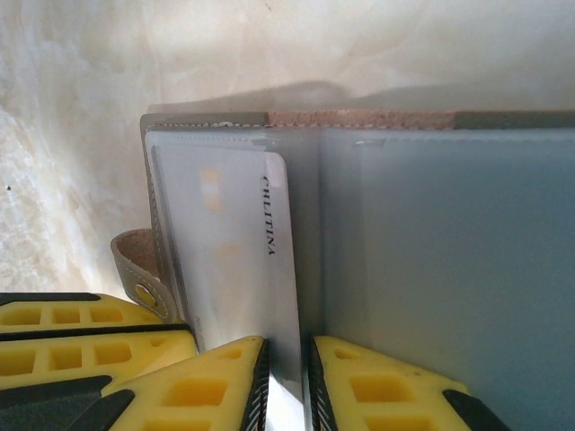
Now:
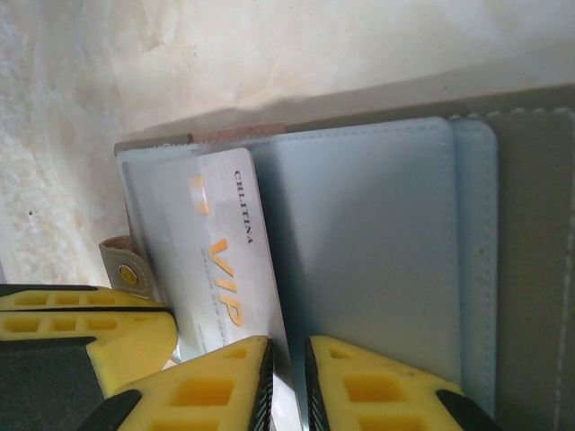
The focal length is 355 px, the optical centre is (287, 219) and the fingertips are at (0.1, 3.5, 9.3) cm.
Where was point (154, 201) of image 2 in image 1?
[190, 196]
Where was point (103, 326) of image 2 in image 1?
[115, 358]
